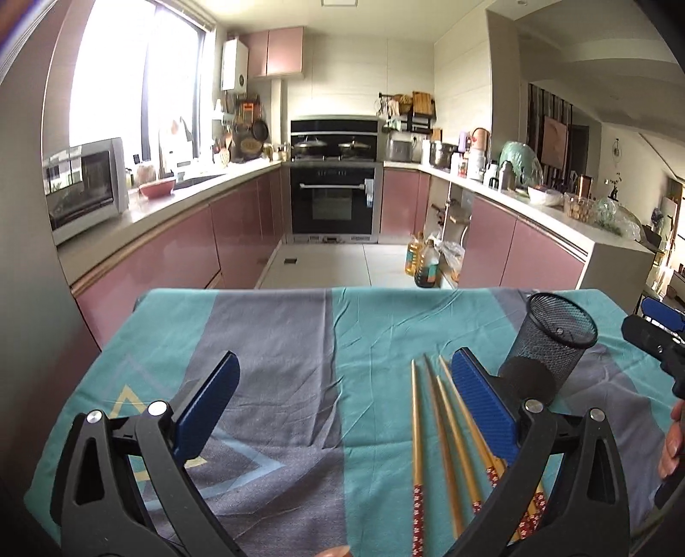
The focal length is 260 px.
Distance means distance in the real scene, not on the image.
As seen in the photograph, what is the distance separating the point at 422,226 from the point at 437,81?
5.196 ft

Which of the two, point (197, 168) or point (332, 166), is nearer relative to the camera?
point (197, 168)

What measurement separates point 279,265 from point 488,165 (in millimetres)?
1697

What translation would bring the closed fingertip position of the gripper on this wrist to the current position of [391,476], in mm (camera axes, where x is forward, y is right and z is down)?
(39, 39, 129)

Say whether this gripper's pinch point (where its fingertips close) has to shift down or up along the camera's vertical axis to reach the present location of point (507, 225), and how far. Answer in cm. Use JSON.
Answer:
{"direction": "up", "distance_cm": 24.7}

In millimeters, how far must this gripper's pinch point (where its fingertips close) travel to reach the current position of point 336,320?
217

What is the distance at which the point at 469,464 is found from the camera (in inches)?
6.66

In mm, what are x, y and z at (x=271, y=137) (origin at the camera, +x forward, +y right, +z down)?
(2364, -746, -1429)

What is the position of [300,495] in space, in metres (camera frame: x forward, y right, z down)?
(0.151, -0.034, 0.170)

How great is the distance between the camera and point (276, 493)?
0.151m

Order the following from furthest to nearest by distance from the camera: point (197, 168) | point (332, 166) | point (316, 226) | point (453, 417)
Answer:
point (316, 226) → point (332, 166) → point (197, 168) → point (453, 417)

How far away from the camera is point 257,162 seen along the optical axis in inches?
76.55

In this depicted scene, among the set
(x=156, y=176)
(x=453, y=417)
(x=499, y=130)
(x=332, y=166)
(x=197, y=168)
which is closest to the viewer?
(x=453, y=417)

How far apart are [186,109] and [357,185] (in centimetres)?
160.1

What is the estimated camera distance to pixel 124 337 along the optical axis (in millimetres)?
278

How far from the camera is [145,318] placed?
318 mm

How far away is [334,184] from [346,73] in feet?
4.154

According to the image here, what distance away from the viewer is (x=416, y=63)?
2.012 meters

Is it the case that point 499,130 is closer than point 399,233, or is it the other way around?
point 499,130

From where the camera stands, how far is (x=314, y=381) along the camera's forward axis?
261mm

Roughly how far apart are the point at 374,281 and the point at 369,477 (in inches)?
67.05

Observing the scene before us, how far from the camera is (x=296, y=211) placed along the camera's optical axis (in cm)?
228.8

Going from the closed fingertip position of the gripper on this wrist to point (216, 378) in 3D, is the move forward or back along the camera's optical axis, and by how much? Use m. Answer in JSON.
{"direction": "back", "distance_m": 0.043}

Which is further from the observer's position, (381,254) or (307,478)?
(381,254)

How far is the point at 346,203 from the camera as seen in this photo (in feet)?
7.424

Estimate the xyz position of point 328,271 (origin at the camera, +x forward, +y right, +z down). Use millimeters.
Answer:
(1954, -121, -38)

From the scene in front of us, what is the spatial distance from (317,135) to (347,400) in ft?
8.291
